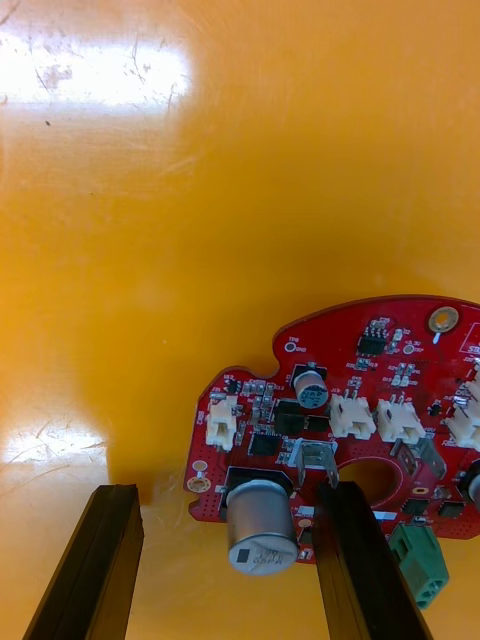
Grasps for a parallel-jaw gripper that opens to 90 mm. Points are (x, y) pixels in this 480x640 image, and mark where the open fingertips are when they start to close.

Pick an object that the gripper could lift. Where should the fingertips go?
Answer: [[183, 513], [336, 499]]

